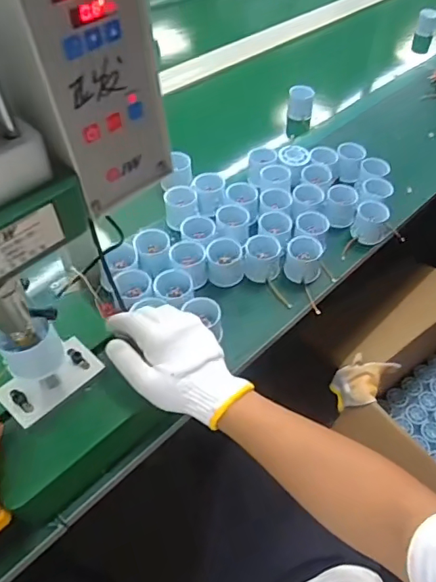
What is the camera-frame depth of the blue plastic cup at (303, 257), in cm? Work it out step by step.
Opposite edges: (303, 235), (303, 284)
Physical size parallel to the image plane ≈ 7.5 cm
Apparent size = 284 - 235 = 49 px
Focal length ≈ 490 px
Distance from the camera = focal length * physical size / apparent size = 490 * 7.5 / 49 = 75.0 cm
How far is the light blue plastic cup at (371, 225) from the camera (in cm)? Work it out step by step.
Opposite edges: (371, 200), (371, 245)
Physical size parallel to the image plane ≈ 7.6 cm
Apparent size = 245 - 200 = 45 px
Distance from the camera = focal length * physical size / apparent size = 490 * 7.6 / 45 = 82.8 cm
